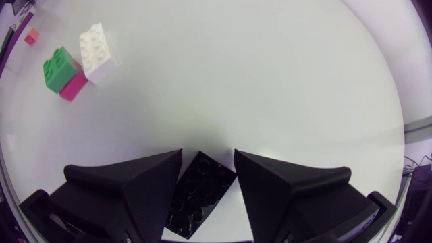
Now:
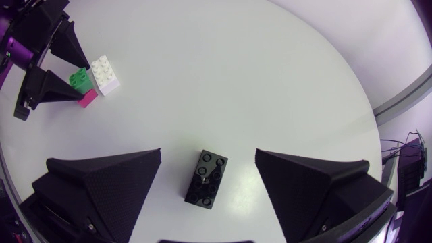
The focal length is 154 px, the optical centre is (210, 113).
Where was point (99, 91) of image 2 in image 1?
[86, 78]
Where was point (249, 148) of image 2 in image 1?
hidden
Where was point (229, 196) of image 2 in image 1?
hidden
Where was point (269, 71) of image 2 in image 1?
[332, 65]
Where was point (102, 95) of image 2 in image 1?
[91, 83]
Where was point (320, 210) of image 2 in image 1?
on the gripper
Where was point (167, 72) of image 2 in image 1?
[195, 47]
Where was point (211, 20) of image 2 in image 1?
out of view
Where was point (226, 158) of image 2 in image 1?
hidden
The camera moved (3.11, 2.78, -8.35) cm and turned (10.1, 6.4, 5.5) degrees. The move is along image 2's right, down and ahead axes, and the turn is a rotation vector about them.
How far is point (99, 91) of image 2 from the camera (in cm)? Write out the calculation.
Match in image 1: (86, 78)
Lens distortion: too large to triangulate
Estimated depth ≈ 19.0 cm
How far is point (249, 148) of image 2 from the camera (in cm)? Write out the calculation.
Match in image 1: hidden, so can't triangulate
Estimated depth ≈ 19.9 cm
